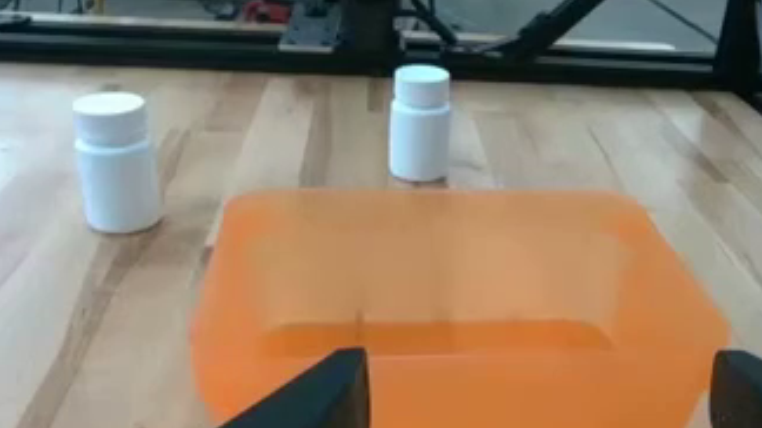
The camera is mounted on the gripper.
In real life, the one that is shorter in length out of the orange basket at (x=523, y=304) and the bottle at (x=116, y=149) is the bottle.
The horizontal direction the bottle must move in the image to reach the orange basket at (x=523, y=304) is right.
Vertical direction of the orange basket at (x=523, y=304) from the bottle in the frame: down
